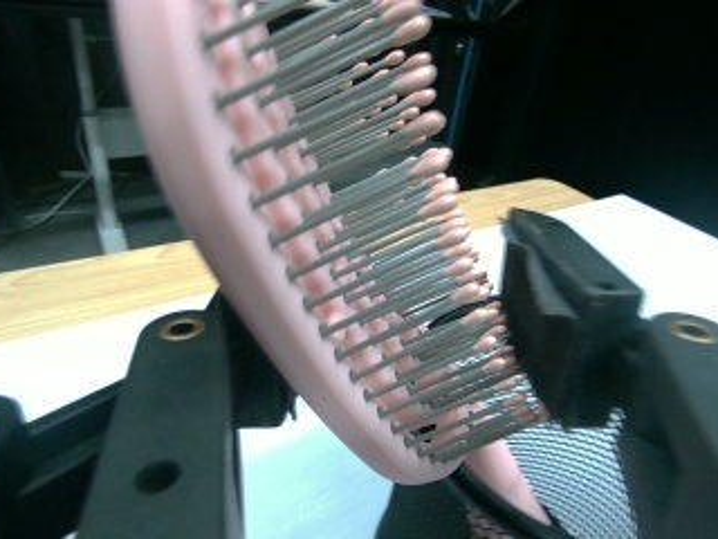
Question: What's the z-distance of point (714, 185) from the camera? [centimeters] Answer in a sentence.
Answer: Seen from the camera, point (714, 185) lies at a depth of 103 cm.

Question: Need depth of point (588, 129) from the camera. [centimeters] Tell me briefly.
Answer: Point (588, 129) appears at a camera distance of 126 cm.

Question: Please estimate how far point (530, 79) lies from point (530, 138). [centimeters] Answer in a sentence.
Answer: In the real scene, point (530, 79) and point (530, 138) are separated by 16 cm, point to point.

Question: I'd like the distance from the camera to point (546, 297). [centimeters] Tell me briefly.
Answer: The z-distance from the camera to point (546, 297) is 8 cm.

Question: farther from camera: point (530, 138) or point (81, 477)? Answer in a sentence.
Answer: Between point (81, 477) and point (530, 138), the one that lies farther from the camera is point (530, 138).

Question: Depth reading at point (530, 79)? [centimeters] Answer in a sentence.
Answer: The estimated depth of point (530, 79) from the camera is 128 cm.

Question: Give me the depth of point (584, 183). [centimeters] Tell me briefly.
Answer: The picture puts point (584, 183) at a depth of 130 cm.

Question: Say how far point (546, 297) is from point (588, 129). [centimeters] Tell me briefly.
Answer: The distance separating point (546, 297) and point (588, 129) is roughly 136 cm.

